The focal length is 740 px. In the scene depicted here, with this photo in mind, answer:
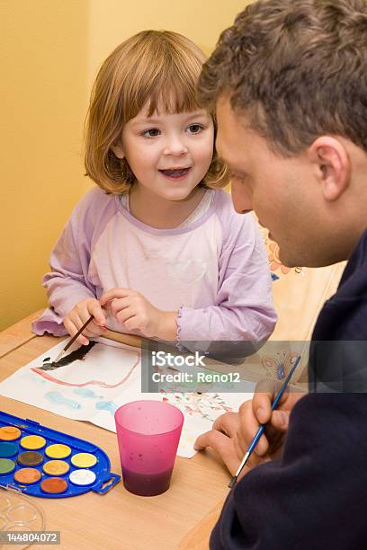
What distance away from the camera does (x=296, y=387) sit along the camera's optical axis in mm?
1137

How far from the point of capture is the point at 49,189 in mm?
1813

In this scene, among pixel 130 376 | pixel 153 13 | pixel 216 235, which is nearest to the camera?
pixel 130 376

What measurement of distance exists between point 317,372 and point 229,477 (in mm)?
316

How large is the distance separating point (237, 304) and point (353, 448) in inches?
29.8

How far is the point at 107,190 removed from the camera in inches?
59.4

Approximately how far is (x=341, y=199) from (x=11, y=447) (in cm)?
56

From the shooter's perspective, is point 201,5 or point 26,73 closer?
point 26,73

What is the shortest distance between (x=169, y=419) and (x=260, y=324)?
472mm

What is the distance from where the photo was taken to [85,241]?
154cm

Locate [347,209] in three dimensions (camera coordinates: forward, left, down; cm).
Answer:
(84, -19, -7)

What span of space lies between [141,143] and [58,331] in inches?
15.2

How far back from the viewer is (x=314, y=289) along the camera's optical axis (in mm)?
1686

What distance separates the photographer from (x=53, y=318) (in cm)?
139

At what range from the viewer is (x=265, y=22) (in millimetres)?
852

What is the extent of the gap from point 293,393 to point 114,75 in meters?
0.69

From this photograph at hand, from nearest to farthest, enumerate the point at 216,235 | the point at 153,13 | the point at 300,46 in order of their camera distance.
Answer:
the point at 300,46, the point at 216,235, the point at 153,13

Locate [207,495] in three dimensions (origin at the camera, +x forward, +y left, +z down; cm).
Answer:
(97, -3, 29)

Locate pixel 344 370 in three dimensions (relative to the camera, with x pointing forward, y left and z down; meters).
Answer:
(0.72, -0.16, 0.09)

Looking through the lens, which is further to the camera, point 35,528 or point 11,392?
point 11,392

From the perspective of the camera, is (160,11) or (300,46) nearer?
(300,46)

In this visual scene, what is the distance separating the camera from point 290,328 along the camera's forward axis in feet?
5.51

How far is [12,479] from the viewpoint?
0.96 meters
